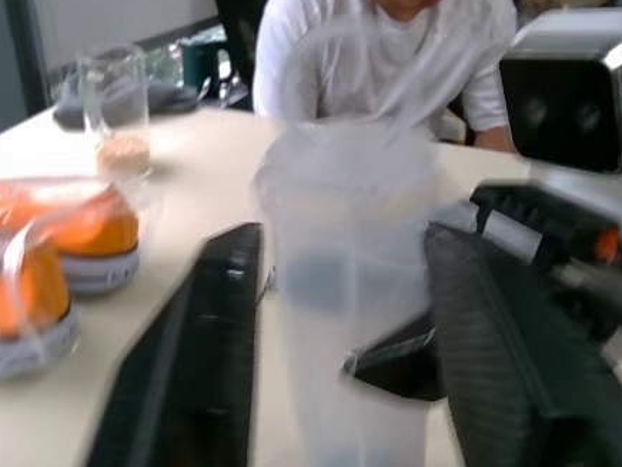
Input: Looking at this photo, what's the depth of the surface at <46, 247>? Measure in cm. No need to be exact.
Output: About 34 cm.
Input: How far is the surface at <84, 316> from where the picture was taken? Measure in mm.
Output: About 392 mm.
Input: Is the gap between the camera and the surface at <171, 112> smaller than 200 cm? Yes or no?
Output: Yes.
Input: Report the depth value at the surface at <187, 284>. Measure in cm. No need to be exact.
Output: About 8 cm.
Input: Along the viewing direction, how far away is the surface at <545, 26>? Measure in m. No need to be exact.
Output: About 0.18 m.
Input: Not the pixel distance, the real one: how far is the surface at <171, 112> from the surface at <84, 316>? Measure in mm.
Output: About 398 mm.
